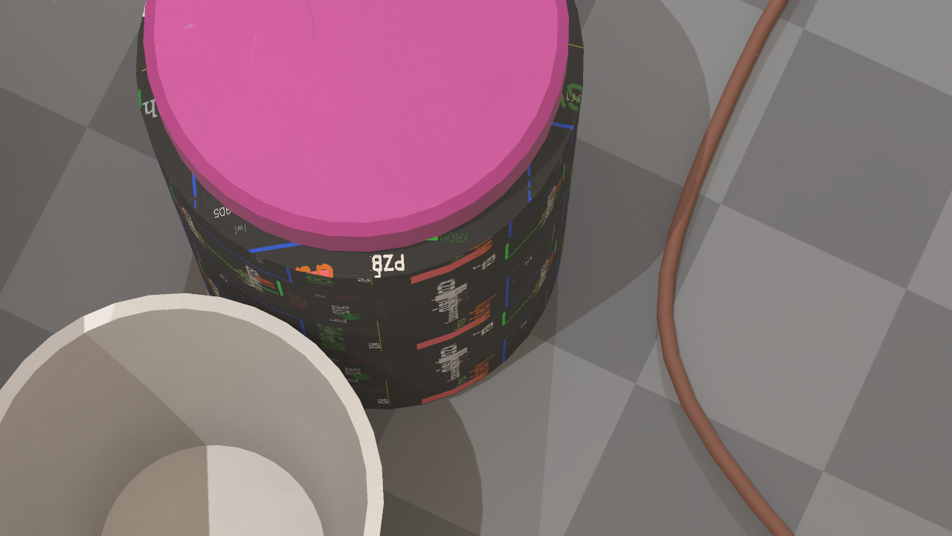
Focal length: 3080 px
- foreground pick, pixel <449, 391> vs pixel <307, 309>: pixel <307, 309>
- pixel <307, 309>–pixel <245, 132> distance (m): 0.056
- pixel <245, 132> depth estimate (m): 0.525
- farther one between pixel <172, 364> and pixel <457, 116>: pixel <172, 364>
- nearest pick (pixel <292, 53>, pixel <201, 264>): pixel <292, 53>
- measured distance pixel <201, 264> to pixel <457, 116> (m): 0.105
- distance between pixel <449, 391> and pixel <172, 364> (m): 0.072
